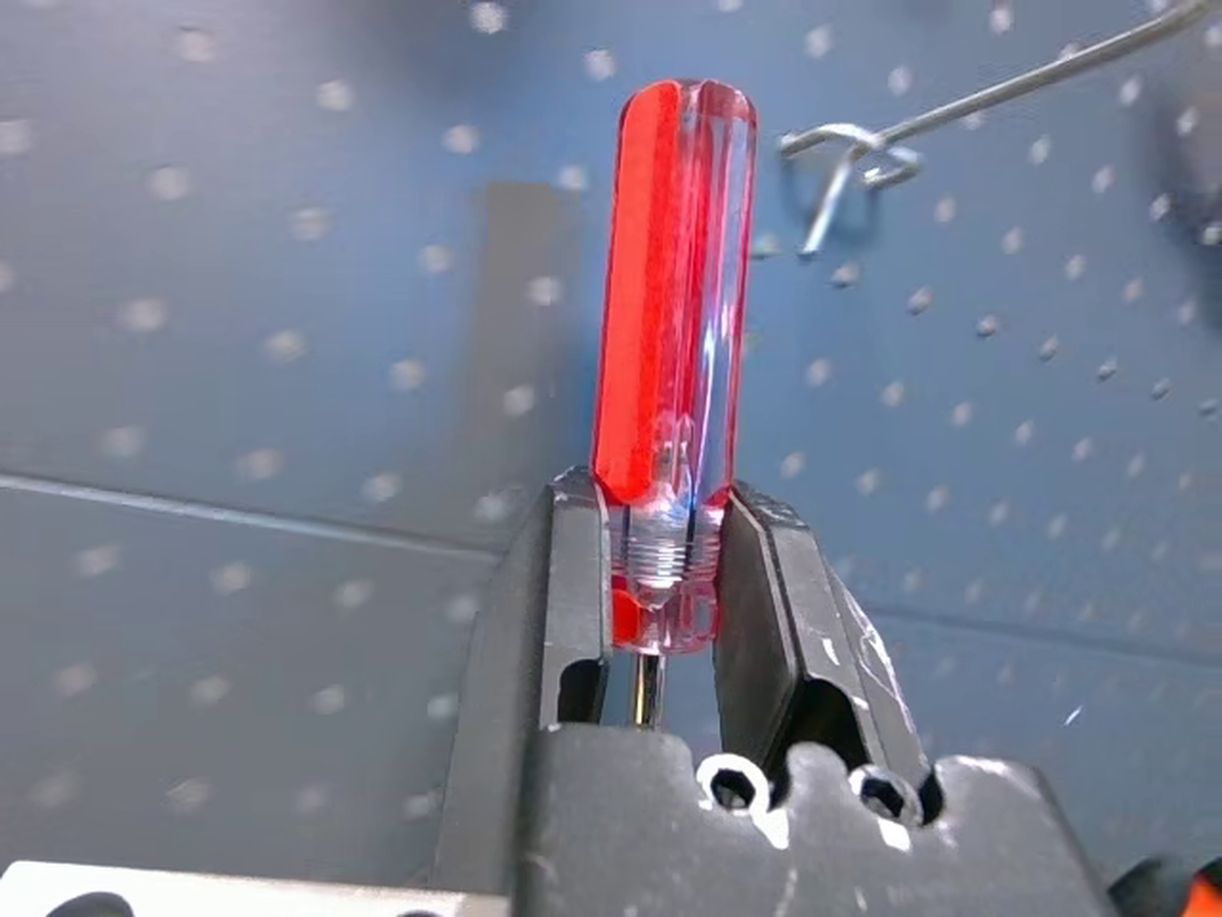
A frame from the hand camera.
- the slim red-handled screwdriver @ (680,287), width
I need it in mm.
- 22 millimetres
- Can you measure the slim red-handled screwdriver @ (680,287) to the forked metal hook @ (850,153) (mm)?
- 102 millimetres
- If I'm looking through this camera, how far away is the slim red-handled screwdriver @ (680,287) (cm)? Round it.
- 11 centimetres
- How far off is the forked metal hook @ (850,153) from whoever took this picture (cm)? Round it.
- 18 centimetres
